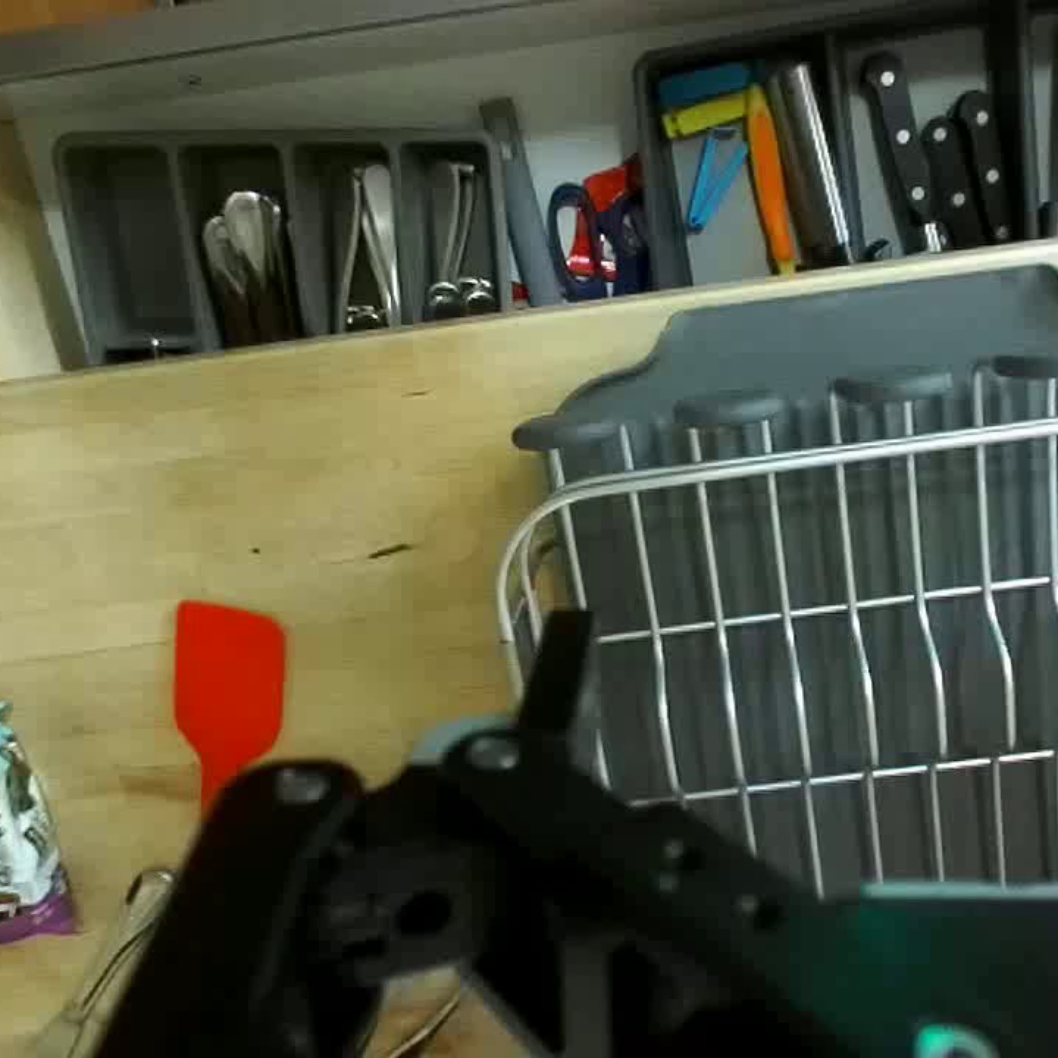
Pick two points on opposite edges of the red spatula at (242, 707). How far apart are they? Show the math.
True span: about 5.6 cm
Edges: (174, 706), (281, 708)
Span in pixels = sqrt((281 - 174)^2 + (708 - 706)^2) = 107 px
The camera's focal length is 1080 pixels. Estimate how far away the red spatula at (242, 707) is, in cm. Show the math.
Distance from the camera = focal length * true span / span in pixels = 1080 * 5.6 / 107 = 56.5 cm
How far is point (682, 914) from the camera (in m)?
0.084
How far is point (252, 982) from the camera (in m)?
0.082
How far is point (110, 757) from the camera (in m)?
0.577
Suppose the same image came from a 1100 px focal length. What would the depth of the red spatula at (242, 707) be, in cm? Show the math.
Distance from the camera = focal length * true span / span in pixels = 1100 * 5.6 / 107 = 57.6 cm
